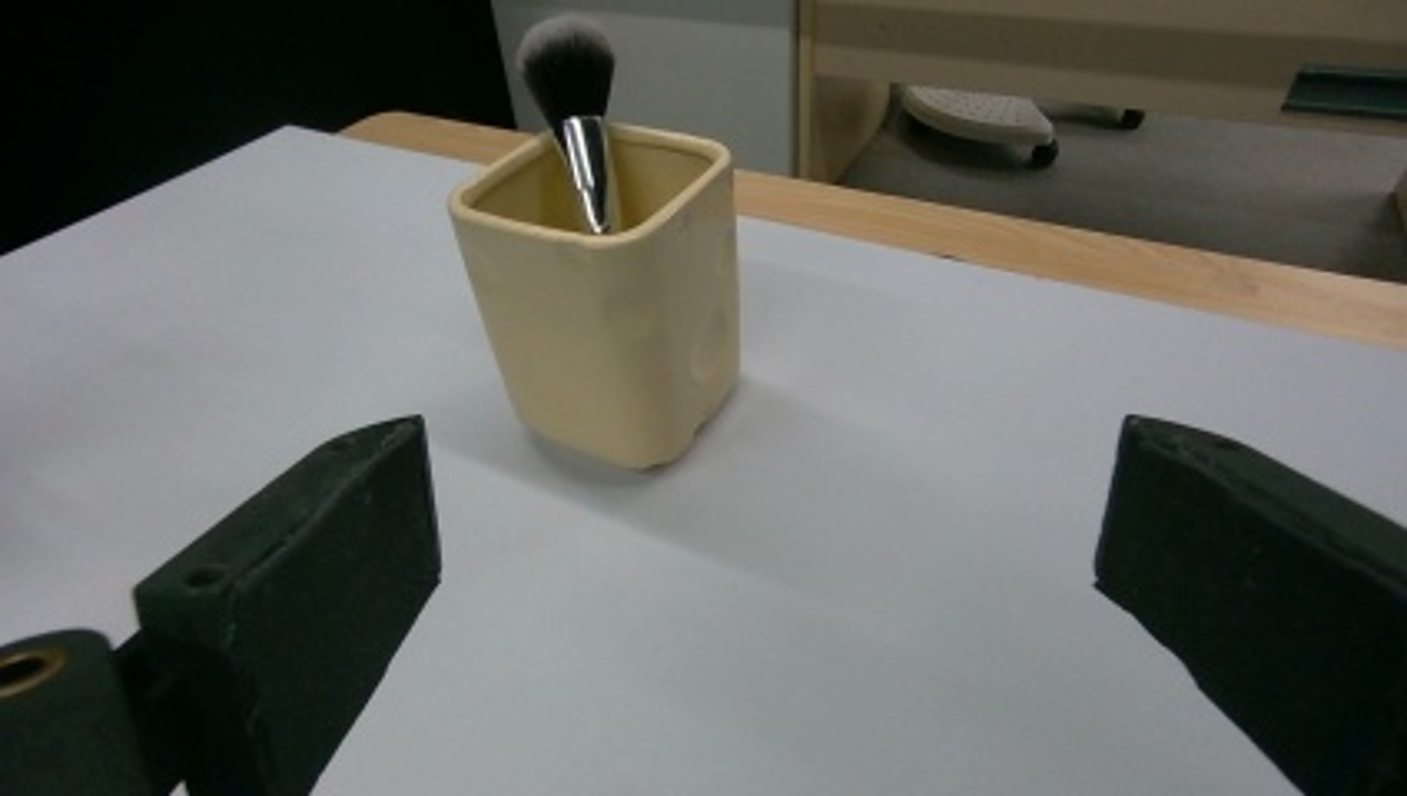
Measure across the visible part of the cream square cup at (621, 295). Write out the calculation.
True size ≈ 9.6 cm
Opposite edges: (479, 306), (737, 287)
Apparent size = √((737 − 479)² + (306 − 287)²) = 259 px
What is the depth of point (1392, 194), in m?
1.556
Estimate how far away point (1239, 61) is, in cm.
110.3
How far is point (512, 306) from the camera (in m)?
0.250
